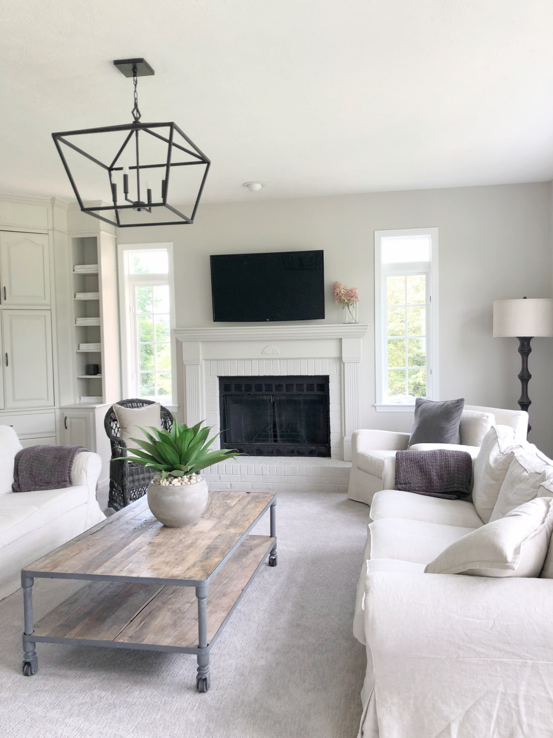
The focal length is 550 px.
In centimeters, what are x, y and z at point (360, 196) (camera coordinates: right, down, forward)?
(78, -161, 512)

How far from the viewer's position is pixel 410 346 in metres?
5.20

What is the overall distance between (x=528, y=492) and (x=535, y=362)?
10.1 feet

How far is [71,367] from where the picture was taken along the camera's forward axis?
5.32 metres

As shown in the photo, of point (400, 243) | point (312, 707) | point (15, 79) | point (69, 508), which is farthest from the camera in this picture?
point (400, 243)

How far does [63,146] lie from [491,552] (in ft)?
12.0

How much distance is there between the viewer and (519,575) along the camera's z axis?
167cm

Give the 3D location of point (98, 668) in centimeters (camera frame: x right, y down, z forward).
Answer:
(-70, 118, 218)

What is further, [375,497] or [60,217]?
[60,217]

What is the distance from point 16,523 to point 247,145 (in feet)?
9.17

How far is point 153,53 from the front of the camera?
2568 mm

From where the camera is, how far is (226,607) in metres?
2.29

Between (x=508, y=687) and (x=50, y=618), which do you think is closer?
(x=508, y=687)

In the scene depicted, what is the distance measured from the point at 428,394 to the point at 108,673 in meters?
3.75

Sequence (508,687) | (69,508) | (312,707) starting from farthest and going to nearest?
(69,508)
(312,707)
(508,687)

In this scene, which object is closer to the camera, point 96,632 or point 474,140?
point 96,632

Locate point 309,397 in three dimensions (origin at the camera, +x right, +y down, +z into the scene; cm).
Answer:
(32, 27, 534)

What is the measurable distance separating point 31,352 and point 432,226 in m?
3.84

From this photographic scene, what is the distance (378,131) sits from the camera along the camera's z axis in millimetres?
3600

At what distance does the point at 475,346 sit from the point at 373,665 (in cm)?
388

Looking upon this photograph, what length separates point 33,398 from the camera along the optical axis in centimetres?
505

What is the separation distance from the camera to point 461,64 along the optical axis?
271 centimetres

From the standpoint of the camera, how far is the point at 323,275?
5176mm
